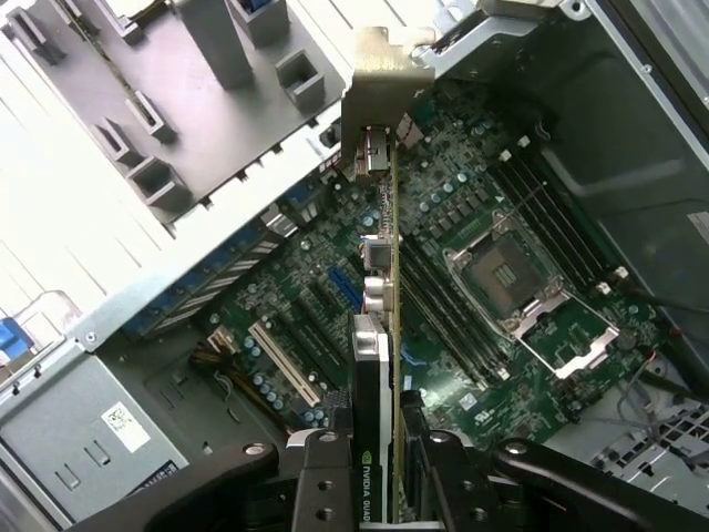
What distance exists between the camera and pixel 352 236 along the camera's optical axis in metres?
0.378

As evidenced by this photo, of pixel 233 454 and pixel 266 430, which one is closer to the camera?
pixel 233 454

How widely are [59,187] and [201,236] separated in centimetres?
25.4

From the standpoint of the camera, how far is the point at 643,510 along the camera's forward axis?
0.077 meters

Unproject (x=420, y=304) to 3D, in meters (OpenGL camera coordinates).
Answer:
(0.059, -0.029, -0.382)

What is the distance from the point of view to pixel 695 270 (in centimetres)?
31.8

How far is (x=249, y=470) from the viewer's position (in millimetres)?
92

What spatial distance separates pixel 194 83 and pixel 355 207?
0.594 feet

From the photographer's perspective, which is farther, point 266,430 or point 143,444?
point 266,430

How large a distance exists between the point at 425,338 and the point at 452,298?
4.2 centimetres

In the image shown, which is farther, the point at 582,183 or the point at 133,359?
the point at 582,183

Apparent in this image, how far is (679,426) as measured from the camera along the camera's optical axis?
39.2 centimetres

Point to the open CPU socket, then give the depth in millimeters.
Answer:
[512, 276], 385 millimeters

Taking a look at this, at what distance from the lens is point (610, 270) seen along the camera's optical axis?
1.232ft

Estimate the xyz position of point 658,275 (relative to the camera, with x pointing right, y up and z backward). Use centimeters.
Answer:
(25.5, -0.3, -36.0)

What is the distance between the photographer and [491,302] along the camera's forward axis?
0.383 meters

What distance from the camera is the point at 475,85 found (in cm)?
38.0

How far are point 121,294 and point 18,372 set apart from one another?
2.74 inches

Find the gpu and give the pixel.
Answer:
[383,320]
